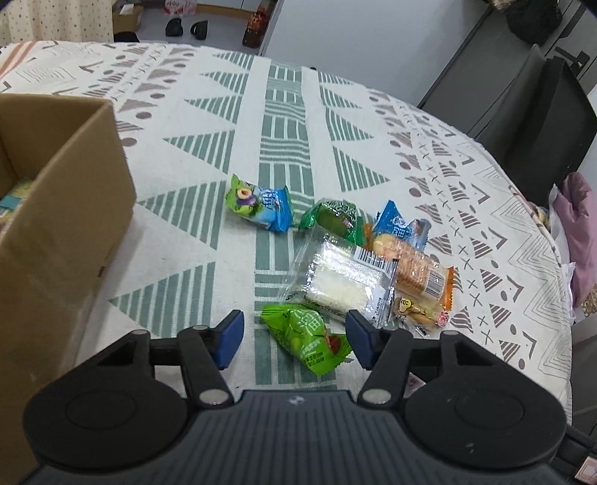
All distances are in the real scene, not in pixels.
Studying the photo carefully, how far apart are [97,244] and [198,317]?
76 millimetres

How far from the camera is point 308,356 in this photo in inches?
5.55

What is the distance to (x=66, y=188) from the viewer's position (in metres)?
0.086

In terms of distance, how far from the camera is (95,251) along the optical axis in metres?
0.121

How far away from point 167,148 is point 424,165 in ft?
1.083

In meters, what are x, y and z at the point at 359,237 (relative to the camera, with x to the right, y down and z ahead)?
(0.048, -0.009, 0.208)

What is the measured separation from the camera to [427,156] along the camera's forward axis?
36.8 centimetres

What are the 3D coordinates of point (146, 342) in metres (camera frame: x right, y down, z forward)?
(-0.051, 0.032, 0.082)

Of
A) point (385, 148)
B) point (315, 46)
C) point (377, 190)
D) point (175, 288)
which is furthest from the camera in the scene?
point (315, 46)

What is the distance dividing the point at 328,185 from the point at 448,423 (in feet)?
0.798

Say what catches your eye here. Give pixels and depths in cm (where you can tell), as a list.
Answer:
- cardboard box [63,208]: 8.7 cm
- green snack packet [308,341]: 14.4 cm
- clear-wrapped white snack [343,279]

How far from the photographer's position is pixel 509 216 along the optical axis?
356mm

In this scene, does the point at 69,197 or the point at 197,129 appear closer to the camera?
the point at 69,197

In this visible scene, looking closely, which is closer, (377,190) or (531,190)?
(377,190)

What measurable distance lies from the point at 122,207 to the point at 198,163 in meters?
0.104

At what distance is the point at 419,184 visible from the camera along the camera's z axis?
1.071 feet

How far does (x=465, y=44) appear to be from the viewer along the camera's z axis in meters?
0.918

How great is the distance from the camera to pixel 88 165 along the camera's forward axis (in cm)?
9.7
